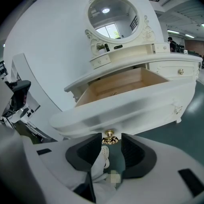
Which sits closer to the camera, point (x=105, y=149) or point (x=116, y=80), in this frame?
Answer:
Point (x=116, y=80)
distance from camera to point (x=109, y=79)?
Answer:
Around 33 centimetres
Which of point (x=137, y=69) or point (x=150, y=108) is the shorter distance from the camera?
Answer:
Point (x=150, y=108)
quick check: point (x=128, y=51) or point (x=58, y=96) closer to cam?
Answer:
Point (x=128, y=51)
